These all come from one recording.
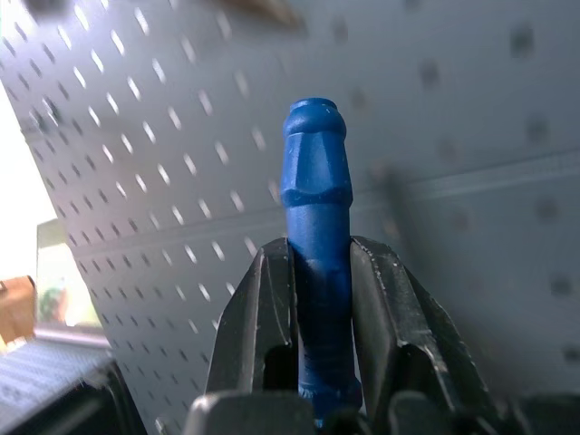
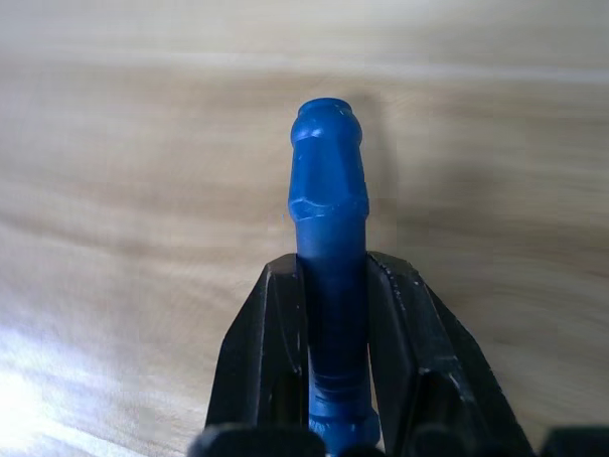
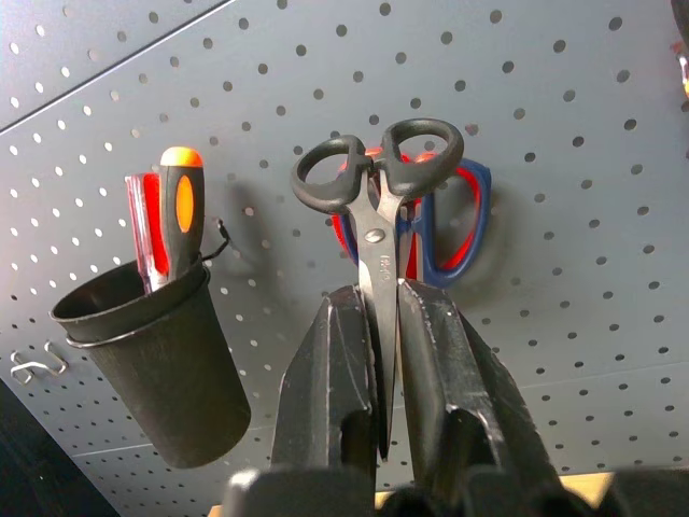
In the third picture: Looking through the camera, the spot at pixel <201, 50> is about 0.236 m away.
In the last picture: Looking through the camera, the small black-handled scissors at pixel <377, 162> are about 0.128 m away.
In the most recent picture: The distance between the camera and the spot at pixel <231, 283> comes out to 0.300 m.
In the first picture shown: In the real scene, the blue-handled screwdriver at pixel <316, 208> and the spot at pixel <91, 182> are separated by 0.192 m, point to point.
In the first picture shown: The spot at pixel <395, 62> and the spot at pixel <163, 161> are 0.126 m apart.
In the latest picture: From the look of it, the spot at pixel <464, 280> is 0.263 m from the camera.
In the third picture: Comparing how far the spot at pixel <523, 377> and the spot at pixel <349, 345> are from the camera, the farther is the spot at pixel <523, 377>.
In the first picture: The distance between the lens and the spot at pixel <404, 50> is 0.117 m.
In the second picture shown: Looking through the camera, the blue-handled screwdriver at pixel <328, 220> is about 0.091 m away.
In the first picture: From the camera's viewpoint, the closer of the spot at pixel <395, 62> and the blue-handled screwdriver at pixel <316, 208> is the blue-handled screwdriver at pixel <316, 208>.
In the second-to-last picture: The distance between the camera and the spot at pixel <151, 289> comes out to 0.136 m.
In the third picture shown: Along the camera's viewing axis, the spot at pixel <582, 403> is 0.287 m out.
